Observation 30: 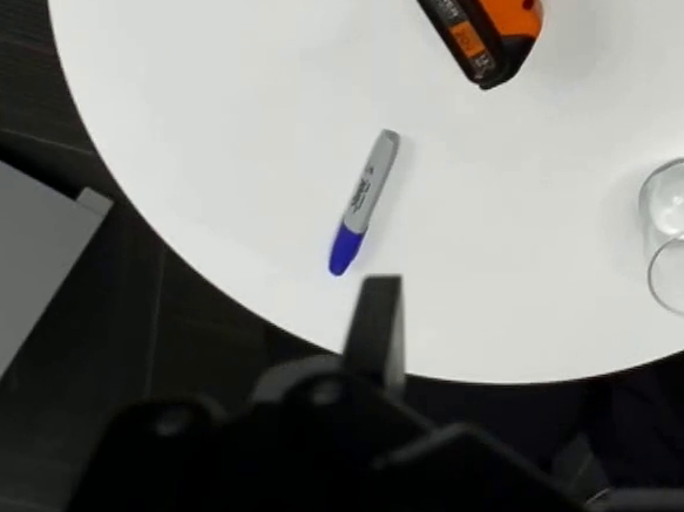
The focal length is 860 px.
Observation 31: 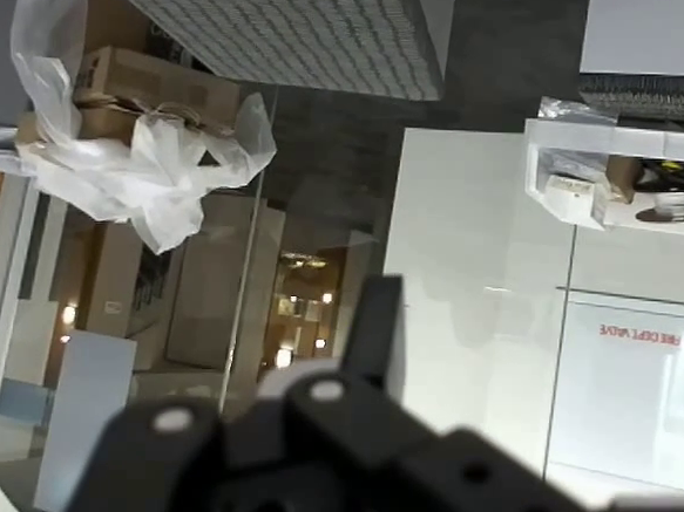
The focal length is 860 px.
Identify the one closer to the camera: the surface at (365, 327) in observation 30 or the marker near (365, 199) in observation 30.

The surface at (365, 327) in observation 30.

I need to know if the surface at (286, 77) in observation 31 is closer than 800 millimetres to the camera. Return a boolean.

False

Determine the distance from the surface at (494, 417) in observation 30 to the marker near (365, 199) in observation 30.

~658 millimetres.

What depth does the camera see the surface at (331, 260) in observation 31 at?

~4491 millimetres.

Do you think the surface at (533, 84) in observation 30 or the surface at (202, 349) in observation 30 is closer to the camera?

The surface at (533, 84) in observation 30.

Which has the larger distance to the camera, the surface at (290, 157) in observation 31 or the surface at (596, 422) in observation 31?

The surface at (290, 157) in observation 31.

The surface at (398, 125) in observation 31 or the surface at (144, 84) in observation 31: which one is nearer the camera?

The surface at (144, 84) in observation 31.

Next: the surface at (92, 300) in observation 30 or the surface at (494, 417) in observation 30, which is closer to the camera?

The surface at (494, 417) in observation 30.

